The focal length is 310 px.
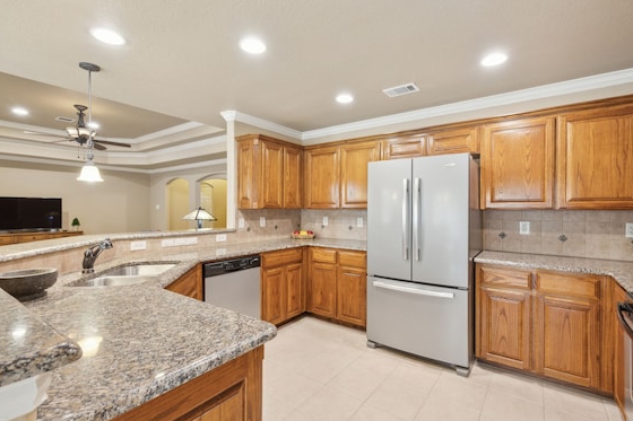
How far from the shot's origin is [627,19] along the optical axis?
1.71 meters

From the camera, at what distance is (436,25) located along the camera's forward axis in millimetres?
1840

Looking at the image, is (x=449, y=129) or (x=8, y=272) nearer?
(x=8, y=272)

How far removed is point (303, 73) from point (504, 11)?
1.47 m

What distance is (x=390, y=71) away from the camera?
8.12ft

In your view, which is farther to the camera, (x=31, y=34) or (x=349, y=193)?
(x=349, y=193)

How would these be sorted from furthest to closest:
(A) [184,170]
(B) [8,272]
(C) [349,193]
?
(A) [184,170], (C) [349,193], (B) [8,272]

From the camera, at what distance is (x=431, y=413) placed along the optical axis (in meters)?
1.99

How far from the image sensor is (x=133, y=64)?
2460 millimetres

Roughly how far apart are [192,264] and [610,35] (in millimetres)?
3312

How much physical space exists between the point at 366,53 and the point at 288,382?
2554 millimetres

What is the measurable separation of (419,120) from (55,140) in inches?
247

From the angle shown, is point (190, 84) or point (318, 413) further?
point (190, 84)

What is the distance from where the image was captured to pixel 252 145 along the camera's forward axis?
3619 mm

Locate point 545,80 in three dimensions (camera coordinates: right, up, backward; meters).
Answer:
(1.97, 1.12, -2.53)

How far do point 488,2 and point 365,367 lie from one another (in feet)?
8.89

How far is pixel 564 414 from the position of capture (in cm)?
193

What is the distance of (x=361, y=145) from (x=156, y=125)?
3.68 m

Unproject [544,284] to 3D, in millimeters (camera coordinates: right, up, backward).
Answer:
(1744, -569, -2246)

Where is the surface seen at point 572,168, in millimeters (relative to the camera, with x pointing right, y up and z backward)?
(2077, 339, -2372)

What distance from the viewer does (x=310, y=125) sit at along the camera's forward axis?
411 cm

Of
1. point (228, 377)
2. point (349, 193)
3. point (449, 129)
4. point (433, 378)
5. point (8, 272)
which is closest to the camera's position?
point (228, 377)

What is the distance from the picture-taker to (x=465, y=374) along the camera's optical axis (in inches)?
94.9
